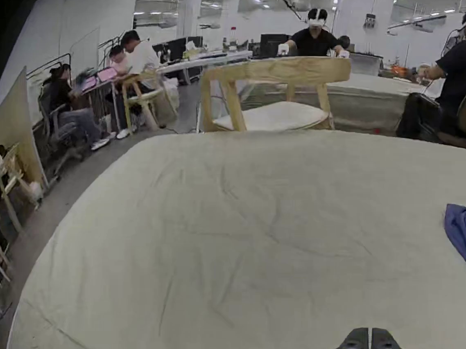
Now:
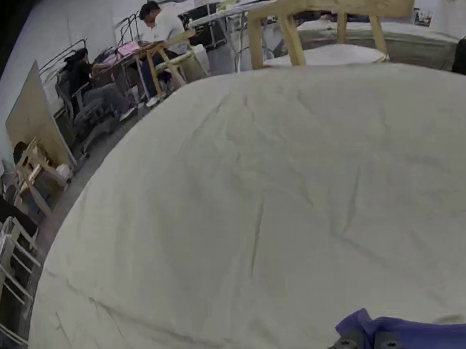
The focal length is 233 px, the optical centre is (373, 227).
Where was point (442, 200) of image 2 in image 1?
[312, 282]
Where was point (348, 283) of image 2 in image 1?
out of view
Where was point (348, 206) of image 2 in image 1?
[233, 287]
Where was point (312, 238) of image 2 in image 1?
[204, 313]
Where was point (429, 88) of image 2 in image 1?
[346, 158]
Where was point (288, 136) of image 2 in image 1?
[204, 217]
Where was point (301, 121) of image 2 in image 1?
[218, 201]
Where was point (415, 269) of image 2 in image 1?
[273, 343]
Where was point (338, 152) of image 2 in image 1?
[237, 236]
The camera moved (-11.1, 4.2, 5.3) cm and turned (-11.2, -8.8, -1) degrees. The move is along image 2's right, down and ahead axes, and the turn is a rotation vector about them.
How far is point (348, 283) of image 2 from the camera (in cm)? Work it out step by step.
Match in image 1: out of view, so can't triangulate
Depth ≈ 18.9 cm
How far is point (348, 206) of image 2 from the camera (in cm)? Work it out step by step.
Match in image 1: (233, 287)
Lens distortion: too large to triangulate
Depth ≈ 23.7 cm
